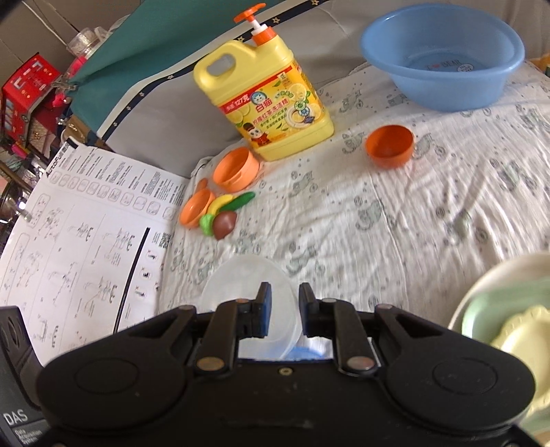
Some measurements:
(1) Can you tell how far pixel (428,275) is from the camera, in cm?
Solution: 22.6 cm.
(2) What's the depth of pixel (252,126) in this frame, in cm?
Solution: 40.0 cm.
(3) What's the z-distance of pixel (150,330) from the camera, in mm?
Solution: 73 mm.
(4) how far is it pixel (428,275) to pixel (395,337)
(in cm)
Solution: 19.5 cm.
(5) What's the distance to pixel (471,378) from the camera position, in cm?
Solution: 4.1 cm.
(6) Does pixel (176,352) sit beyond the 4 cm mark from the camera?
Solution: Yep.
